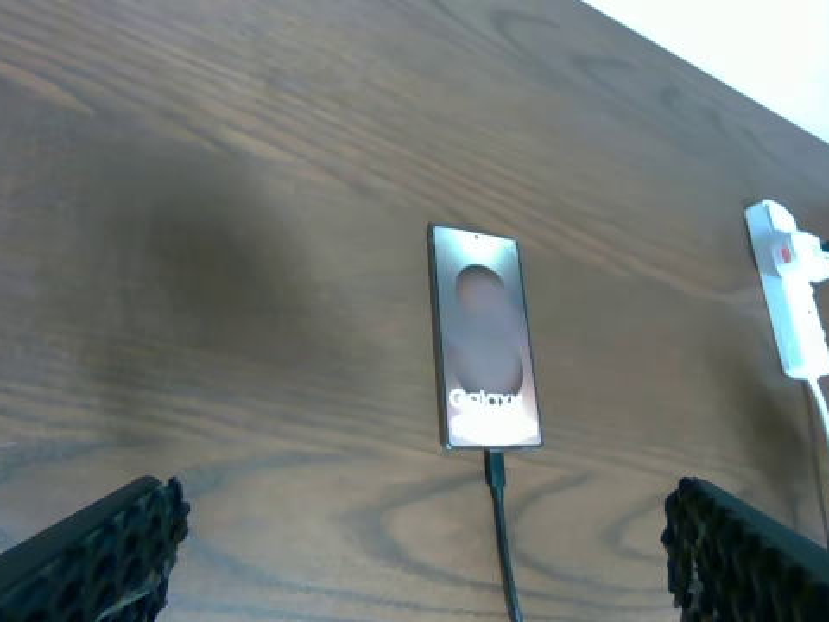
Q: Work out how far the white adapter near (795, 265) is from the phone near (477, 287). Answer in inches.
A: 15.5
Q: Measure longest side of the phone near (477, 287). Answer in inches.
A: 6.2
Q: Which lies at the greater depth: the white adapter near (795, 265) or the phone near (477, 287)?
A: white adapter
